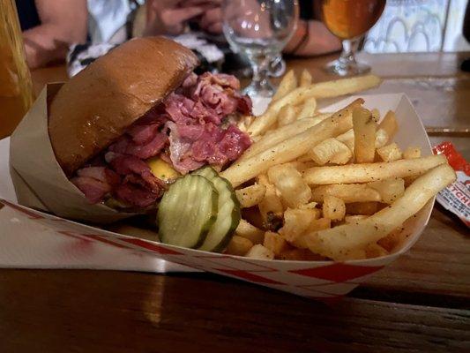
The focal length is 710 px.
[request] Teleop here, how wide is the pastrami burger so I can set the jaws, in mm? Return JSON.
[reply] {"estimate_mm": 120}
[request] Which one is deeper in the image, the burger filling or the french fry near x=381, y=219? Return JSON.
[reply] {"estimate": "burger filling"}
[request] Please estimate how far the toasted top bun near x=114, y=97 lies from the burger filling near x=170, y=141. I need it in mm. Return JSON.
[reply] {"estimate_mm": 46}
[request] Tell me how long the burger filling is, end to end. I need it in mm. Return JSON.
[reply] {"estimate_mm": 114}
